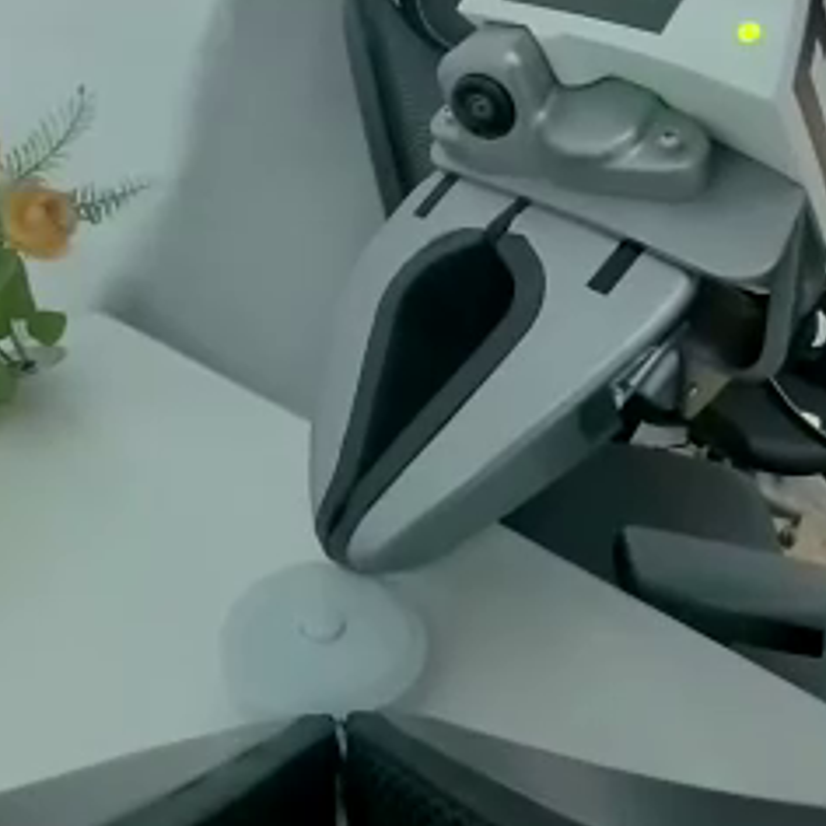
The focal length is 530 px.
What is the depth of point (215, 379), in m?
0.29
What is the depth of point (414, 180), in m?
0.32
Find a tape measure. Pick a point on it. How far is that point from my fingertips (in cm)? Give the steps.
Where the fingertips would meet: pixel (380, 700), depth: about 11.0 cm
Tape measure: pixel (320, 642), depth: about 13.8 cm
Ahead = object depth - fingertip depth = 13.8 - 11.0 = 2.8 cm
Right of the fingertips: about -1.5 cm
Down from the fingertips: about -0.3 cm
Distance = sqrt(ahead^2 + right^2 + down^2) = sqrt(2.8^2 + (-1.5)^2 + (-0.3)^2) = 3.2 cm
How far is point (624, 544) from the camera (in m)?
0.35
